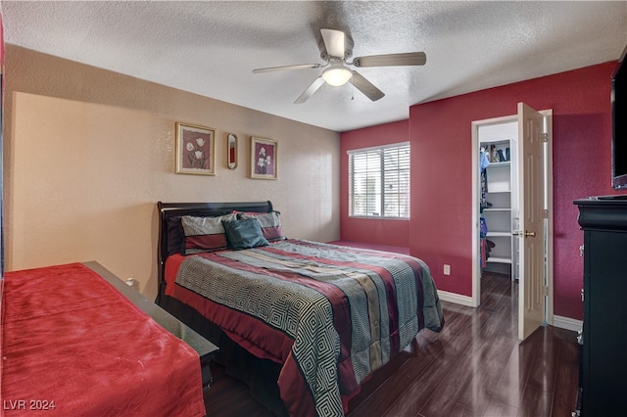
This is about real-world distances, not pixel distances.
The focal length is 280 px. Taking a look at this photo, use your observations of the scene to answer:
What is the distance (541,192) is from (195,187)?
3.67 metres

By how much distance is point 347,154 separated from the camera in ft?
17.1

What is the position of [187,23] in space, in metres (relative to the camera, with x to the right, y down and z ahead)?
(-0.89, -1.31, 2.00)

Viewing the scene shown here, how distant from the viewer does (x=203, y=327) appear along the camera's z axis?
223 centimetres

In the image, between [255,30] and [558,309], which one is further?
[558,309]

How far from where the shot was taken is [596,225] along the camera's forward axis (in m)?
1.09

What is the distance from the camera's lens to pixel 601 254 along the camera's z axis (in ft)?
3.58

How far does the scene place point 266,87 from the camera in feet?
10.2

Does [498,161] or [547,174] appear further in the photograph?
[498,161]

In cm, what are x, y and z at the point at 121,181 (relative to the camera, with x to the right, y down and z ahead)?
(-190, -27, 279)

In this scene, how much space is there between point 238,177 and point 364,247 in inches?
85.1

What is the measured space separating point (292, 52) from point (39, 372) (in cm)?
244

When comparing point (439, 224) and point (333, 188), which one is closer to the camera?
point (439, 224)

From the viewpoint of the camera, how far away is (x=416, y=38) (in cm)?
216

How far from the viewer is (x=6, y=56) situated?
86.7 inches

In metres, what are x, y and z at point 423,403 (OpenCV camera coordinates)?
(0.68, 1.21, 1.74)

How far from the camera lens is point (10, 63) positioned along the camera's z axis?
2.23 meters

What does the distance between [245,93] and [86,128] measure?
5.18ft

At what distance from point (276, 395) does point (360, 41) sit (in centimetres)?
251

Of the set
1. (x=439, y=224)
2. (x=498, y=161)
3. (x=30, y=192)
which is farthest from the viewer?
(x=498, y=161)

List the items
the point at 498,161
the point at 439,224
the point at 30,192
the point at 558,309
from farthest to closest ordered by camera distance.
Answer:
the point at 498,161 > the point at 439,224 > the point at 558,309 > the point at 30,192

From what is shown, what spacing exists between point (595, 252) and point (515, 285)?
359 cm

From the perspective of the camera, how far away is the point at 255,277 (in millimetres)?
1986
